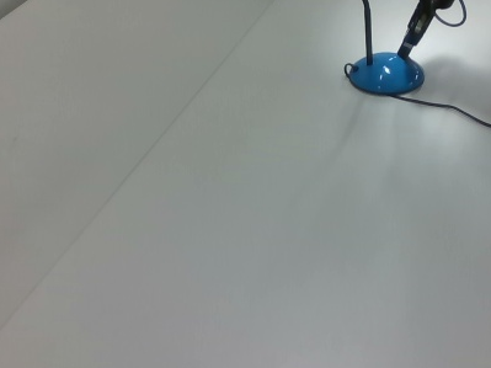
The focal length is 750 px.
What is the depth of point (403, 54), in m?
1.399
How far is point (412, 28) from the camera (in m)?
1.306
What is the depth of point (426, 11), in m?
1.303
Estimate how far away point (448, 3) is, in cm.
129.5
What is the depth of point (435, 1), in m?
1.288
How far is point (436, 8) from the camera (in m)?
1.295
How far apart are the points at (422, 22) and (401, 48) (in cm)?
9.3
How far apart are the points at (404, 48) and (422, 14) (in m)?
0.094
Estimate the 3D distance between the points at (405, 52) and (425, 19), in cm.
9.6
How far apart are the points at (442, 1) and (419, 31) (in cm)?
6.2
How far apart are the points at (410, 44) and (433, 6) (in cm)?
10.2
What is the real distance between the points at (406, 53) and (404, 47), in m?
0.013
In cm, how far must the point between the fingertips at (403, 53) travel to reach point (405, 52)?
1.8
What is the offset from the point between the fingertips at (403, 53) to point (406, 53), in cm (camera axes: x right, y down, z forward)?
0.3, 0.3, -1.9
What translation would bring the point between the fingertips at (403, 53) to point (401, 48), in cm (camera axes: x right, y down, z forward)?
-0.6, -0.7, -1.8
